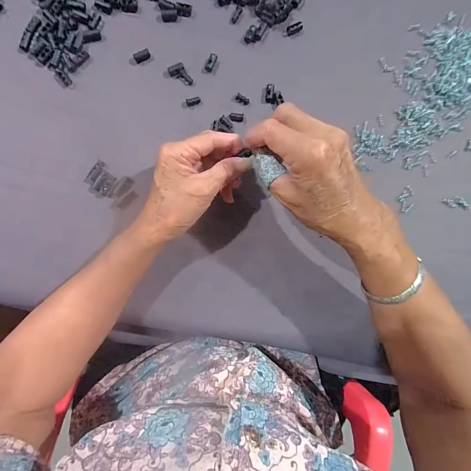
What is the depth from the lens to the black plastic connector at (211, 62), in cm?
32.2
